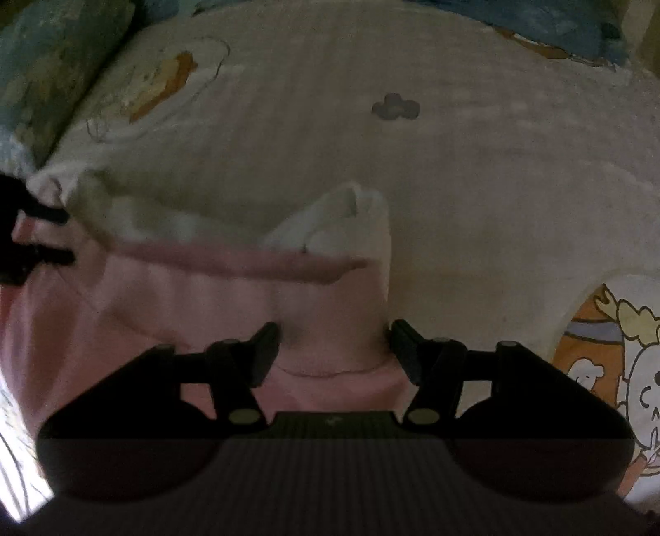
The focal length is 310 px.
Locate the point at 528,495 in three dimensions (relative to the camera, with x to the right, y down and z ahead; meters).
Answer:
(0.032, 0.035, 0.035)

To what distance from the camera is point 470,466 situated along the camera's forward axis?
0.148 ft

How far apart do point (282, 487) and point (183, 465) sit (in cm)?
1.9

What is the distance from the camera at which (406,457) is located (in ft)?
0.16

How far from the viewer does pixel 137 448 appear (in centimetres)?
4.6

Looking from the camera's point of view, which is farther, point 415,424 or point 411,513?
point 415,424

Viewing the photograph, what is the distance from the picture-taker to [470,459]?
4.7 centimetres

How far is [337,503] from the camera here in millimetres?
38

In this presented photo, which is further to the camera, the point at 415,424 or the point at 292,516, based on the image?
the point at 415,424

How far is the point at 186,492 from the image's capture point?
0.122 ft

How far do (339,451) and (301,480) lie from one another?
0.01 m

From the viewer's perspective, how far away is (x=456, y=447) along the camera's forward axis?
50mm

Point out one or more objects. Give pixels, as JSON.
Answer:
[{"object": "blue-green blanket", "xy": [50, 62]}, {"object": "garment", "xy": [165, 296]}]

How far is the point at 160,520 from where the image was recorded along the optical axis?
30mm

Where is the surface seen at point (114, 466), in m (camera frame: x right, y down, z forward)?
(-0.042, 0.035, 0.039)

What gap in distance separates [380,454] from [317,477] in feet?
0.04
